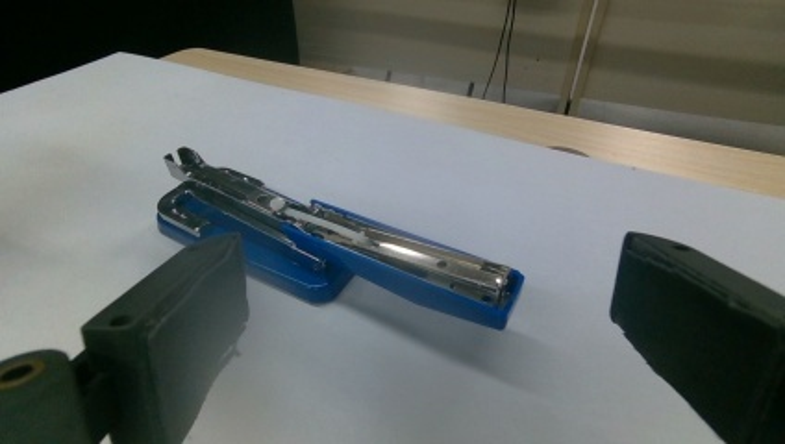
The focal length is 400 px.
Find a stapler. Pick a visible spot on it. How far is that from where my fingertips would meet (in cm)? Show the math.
Where the fingertips would meet: at (423, 244), depth ≈ 11.2 cm
Stapler: at (343, 245), depth ≈ 18.5 cm
Forward = object depth - fingertip depth = 18.5 - 11.2 = 7.3 cm
Right of the fingertips ≈ -3.1 cm
Down from the fingertips ≈ 0.4 cm
Total distance = sqrt(forward^2 + right^2 + down^2) = sqrt(7.3^2 + (-3.1)^2 + 0.4^2) = 7.9 cm
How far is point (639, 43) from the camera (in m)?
1.149
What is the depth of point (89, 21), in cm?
75.4
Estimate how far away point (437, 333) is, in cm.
18.3
